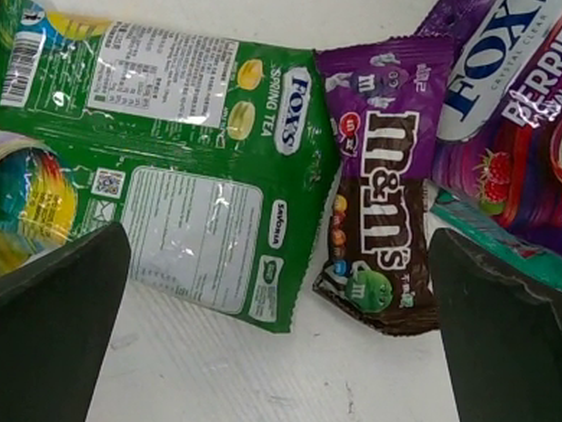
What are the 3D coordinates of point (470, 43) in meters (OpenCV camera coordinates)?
(0.087, -0.077, 0.252)

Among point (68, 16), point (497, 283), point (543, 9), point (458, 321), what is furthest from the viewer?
point (68, 16)

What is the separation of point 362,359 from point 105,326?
0.17m

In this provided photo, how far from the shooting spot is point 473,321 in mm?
115

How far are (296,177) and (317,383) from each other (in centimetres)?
10.2

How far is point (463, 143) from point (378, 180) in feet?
0.14

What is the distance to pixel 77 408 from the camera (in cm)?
12.2

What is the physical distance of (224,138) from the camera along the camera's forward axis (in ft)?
0.81

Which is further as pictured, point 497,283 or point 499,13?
point 499,13

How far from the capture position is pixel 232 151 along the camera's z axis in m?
0.25

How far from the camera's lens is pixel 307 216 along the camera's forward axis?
26.7 cm

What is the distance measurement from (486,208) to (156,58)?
0.16 metres

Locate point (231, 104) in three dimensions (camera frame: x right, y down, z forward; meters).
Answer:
(-0.022, -0.048, 0.250)

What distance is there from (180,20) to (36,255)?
0.426 feet

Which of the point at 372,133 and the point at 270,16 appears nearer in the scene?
the point at 372,133

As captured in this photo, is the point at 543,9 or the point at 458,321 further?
the point at 543,9

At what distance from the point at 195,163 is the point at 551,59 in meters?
0.16

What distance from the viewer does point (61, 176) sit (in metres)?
0.24

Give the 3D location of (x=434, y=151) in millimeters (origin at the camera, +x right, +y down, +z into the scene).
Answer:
(69, -27, 251)

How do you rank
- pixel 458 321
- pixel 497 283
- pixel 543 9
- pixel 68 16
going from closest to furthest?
pixel 497 283 → pixel 458 321 → pixel 543 9 → pixel 68 16

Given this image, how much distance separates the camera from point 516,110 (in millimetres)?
230

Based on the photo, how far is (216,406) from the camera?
284 millimetres

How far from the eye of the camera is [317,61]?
10.22 inches
